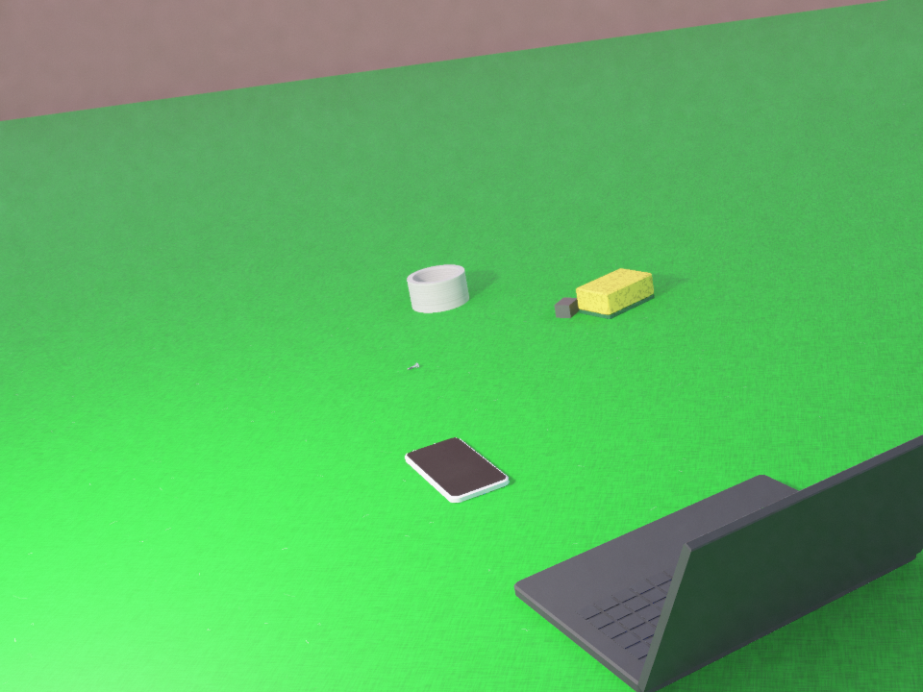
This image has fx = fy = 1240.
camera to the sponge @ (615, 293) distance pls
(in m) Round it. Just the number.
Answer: 1.8
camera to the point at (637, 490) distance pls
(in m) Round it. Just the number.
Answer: 1.3
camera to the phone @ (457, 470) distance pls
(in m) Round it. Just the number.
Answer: 1.4
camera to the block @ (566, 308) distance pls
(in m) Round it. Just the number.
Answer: 1.8
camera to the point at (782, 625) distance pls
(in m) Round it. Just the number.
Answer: 1.0
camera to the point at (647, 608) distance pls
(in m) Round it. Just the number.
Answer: 1.1
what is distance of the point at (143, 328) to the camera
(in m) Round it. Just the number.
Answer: 2.1
